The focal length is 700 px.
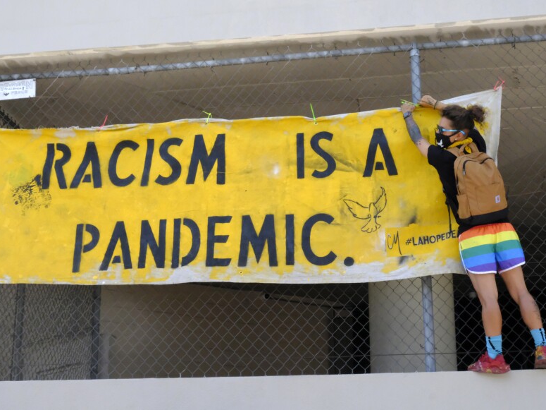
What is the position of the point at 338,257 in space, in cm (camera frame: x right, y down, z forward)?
(45, 36, 487)

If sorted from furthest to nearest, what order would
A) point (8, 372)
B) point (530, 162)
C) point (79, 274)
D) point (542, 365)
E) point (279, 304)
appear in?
1. point (279, 304)
2. point (530, 162)
3. point (8, 372)
4. point (79, 274)
5. point (542, 365)

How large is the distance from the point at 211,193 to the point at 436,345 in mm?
2833

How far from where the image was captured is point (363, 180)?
5.00m

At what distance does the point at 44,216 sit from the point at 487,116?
3.29 m

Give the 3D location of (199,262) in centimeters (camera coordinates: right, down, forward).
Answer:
(-52, 40, 499)

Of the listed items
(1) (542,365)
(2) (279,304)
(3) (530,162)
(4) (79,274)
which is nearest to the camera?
(1) (542,365)

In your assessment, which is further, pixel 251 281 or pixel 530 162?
pixel 530 162

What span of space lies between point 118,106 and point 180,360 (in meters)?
4.19

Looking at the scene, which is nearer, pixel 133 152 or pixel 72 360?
pixel 133 152

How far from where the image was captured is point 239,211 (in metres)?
5.06

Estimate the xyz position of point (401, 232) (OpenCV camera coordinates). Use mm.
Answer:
(879, 188, 4851)

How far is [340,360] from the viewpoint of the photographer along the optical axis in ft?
45.9

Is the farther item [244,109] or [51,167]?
[244,109]

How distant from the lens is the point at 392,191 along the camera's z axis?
4940 mm

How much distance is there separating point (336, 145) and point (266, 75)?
121cm

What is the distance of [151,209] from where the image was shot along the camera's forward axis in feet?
16.9

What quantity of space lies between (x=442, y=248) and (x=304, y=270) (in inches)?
37.2

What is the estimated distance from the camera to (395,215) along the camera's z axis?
4886mm

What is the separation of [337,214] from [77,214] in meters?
1.92

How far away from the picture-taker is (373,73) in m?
6.00

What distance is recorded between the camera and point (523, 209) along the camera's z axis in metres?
9.53

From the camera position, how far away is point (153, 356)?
344 inches
